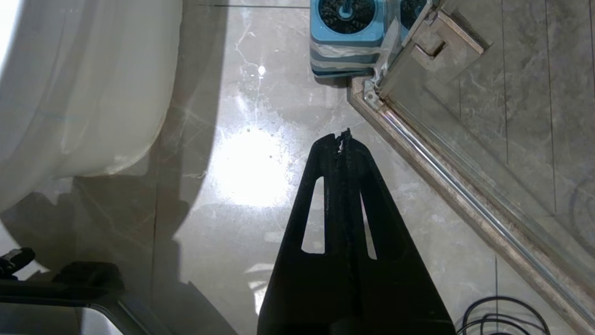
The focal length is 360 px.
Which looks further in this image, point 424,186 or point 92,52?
point 424,186

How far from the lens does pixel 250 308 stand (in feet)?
1.930

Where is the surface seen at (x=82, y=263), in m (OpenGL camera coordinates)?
(-0.328, -0.146, -0.552)

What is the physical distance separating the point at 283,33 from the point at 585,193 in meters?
0.579

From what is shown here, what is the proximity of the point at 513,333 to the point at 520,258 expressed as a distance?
127mm

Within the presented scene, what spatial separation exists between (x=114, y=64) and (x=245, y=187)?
272 mm

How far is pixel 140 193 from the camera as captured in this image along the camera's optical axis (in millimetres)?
620

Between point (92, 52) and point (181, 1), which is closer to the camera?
point (92, 52)

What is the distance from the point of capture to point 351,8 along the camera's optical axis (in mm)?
493

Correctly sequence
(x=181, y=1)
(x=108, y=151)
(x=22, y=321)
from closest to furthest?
1. (x=22, y=321)
2. (x=108, y=151)
3. (x=181, y=1)

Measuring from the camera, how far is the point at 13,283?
1.319 ft

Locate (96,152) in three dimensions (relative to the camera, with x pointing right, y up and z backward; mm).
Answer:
(-275, 20, -496)

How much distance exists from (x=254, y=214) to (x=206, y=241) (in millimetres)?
92

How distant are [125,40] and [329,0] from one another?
278 mm

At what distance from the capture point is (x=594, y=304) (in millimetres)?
533

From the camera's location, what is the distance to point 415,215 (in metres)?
0.609

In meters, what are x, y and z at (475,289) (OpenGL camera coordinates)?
(0.293, -0.201, -0.587)

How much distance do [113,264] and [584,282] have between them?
0.737m

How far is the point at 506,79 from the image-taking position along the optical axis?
0.602 meters

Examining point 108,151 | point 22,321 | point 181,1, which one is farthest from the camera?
point 181,1

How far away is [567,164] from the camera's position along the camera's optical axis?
58.0 cm

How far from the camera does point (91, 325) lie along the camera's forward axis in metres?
0.360

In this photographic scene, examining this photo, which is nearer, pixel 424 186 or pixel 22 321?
pixel 22 321
